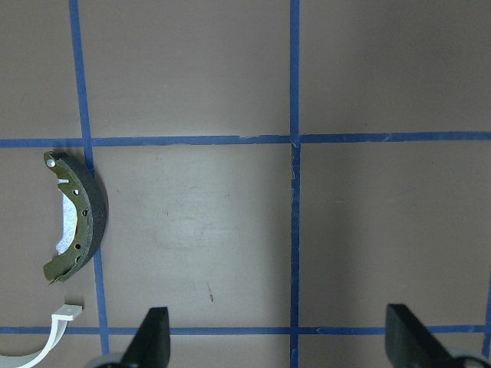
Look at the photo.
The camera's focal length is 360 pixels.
Looking down the gripper's axis, the fingertips are behind the brake shoe @ (90, 218) by 23.6 cm.
The side offset from the fingertips to the brake shoe @ (90, 218) works out to 19.0 cm left.
